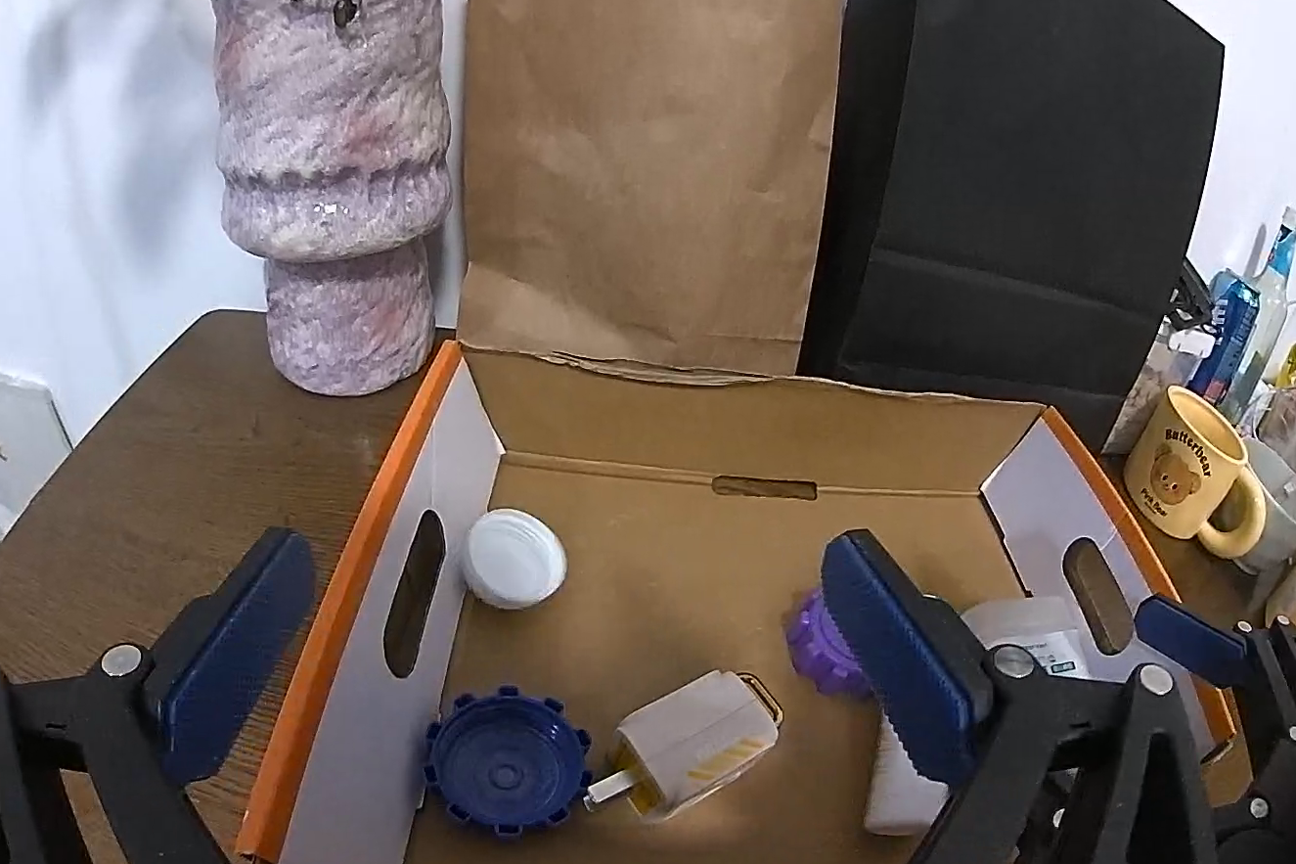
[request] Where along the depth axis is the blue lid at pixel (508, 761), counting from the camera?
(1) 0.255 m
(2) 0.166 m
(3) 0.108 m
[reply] (2)
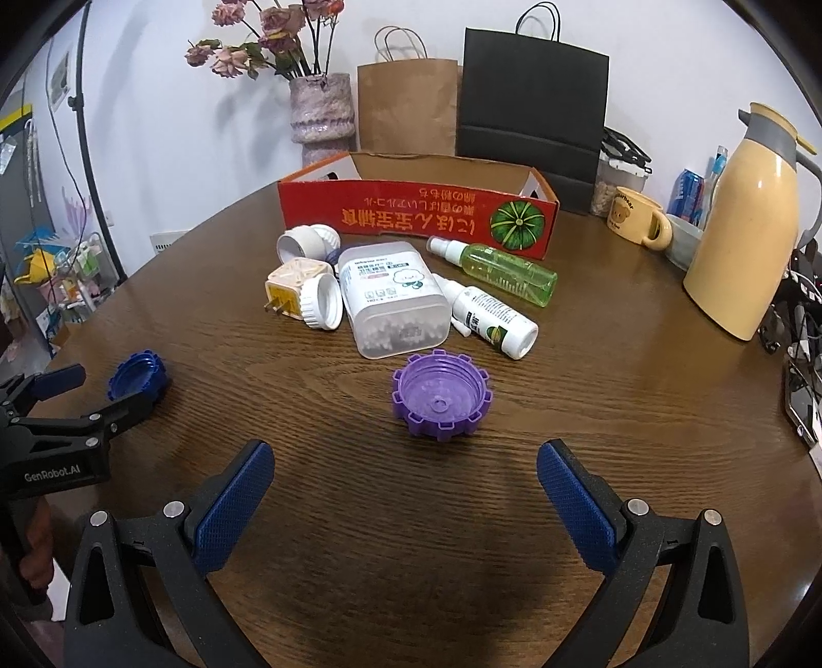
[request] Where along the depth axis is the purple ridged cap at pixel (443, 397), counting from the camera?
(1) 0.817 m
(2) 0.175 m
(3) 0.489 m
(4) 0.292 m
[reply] (2)
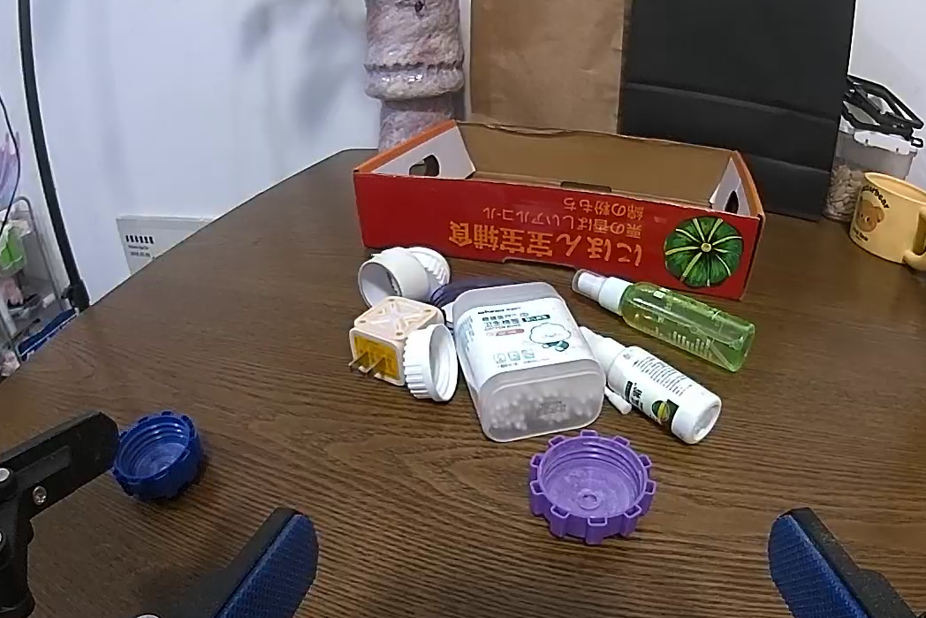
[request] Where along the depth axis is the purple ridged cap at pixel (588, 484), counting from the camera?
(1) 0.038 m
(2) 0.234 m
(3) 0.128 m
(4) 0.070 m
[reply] (2)
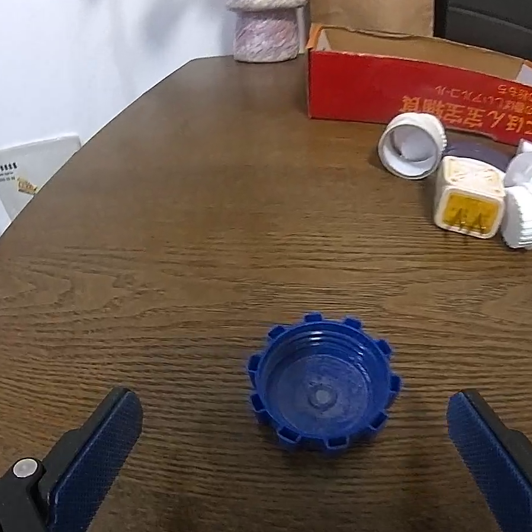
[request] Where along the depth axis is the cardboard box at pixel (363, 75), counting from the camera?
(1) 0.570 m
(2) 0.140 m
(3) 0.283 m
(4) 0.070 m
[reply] (3)
